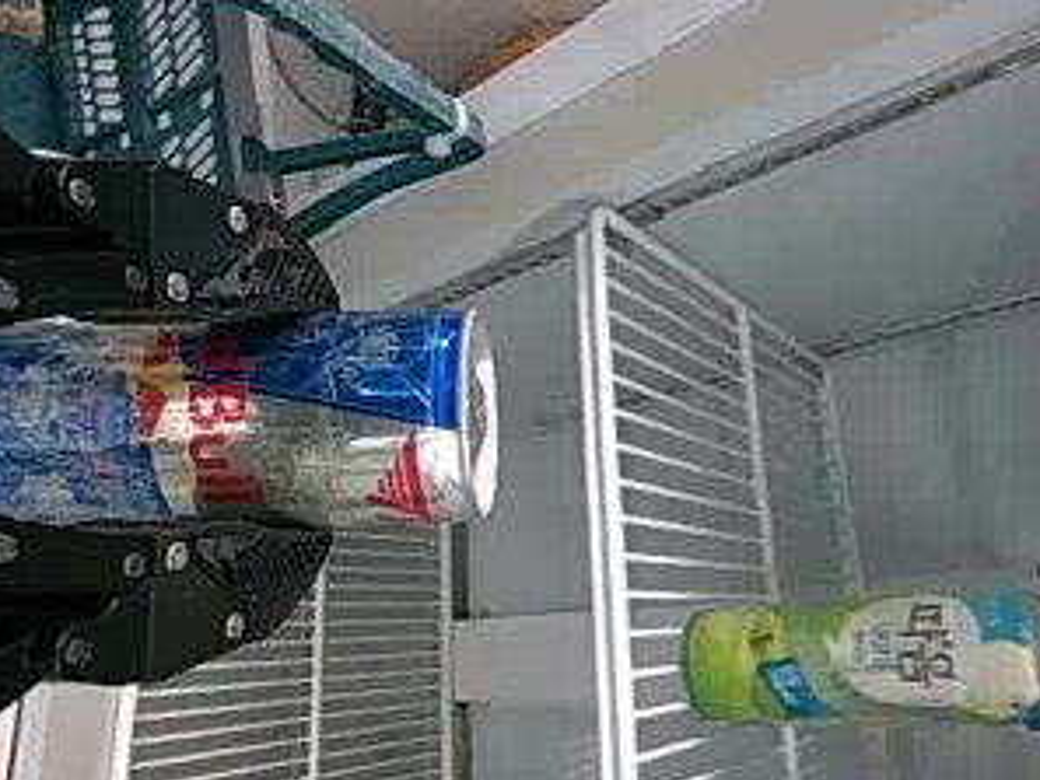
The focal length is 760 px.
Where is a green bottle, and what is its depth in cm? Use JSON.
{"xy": [999, 655], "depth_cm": 27.9}
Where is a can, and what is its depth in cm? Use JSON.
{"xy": [309, 417], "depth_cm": 15.1}
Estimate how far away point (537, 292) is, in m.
0.49
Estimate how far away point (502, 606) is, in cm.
82.3
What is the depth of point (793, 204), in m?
0.40
